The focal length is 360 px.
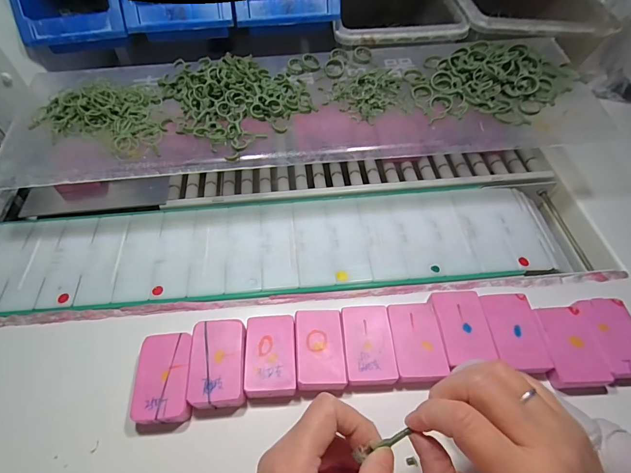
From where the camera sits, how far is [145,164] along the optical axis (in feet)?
1.122

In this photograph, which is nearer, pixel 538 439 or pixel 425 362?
pixel 538 439

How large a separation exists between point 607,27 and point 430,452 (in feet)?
1.828

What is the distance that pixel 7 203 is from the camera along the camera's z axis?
43.6cm

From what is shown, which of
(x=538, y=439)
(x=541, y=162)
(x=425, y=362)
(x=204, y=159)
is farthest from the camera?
(x=541, y=162)

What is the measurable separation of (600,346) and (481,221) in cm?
15.7

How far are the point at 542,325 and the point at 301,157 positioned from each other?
272mm

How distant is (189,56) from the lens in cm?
65.9

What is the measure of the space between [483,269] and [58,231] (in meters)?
0.476

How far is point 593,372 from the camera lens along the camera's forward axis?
1.026 feet

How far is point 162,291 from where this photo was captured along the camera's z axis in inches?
14.24

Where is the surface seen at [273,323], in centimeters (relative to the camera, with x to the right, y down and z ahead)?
(-4.0, 8.1, 33.3)

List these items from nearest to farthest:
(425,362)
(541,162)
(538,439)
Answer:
1. (538,439)
2. (425,362)
3. (541,162)

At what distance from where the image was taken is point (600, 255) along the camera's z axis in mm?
421

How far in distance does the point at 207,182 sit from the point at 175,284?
153 millimetres

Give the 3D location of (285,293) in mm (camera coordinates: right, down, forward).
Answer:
(-31, 58, 368)

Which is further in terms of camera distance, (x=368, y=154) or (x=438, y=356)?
(x=368, y=154)

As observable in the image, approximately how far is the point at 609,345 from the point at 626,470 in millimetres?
119

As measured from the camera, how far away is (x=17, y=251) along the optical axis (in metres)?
0.388

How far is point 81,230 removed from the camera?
404 mm

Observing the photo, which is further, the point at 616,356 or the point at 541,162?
the point at 541,162

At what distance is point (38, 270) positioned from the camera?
0.375 meters

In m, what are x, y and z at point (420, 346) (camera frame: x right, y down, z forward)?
(0.092, 0.098, 0.322)
